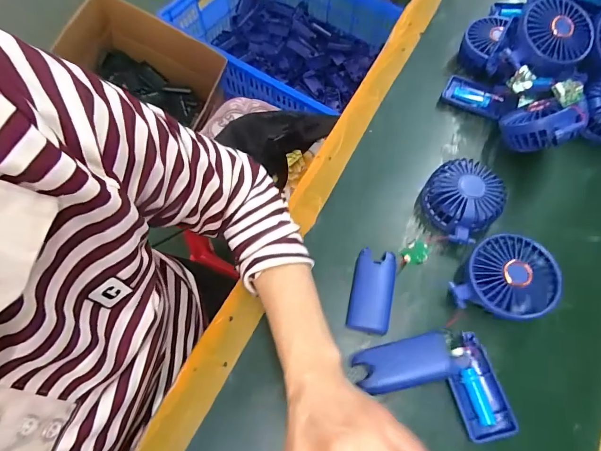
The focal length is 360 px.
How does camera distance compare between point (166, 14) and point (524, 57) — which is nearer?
point (524, 57)

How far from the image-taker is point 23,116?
178 mm

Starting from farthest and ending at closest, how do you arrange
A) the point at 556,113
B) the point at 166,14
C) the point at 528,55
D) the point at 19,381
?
the point at 166,14 > the point at 528,55 > the point at 556,113 > the point at 19,381

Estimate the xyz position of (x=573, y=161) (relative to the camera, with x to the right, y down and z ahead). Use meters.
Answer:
(0.367, -0.085, 0.480)

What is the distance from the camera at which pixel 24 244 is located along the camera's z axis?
183 millimetres

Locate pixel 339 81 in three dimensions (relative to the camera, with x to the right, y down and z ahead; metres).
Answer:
(0.127, -0.476, 1.186)

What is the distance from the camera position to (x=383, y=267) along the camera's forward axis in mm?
396

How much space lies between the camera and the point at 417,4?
591mm

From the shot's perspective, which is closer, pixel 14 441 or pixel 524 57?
pixel 14 441

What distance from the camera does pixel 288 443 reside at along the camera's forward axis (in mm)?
270

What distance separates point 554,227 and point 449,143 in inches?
6.55

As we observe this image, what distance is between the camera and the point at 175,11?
1.124m

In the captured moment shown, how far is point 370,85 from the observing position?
0.536m

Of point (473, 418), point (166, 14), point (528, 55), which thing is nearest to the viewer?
point (473, 418)

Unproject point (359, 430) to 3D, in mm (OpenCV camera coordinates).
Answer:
(41, 143, 250)

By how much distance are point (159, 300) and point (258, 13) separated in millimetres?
1303

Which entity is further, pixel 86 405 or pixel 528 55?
pixel 528 55

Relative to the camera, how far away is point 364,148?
0.559 metres

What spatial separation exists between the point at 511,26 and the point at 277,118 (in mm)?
405

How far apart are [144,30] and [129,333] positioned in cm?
101.6

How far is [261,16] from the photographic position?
51.59 inches

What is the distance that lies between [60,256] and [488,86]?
540 mm

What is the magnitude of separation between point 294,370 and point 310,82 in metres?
1.042
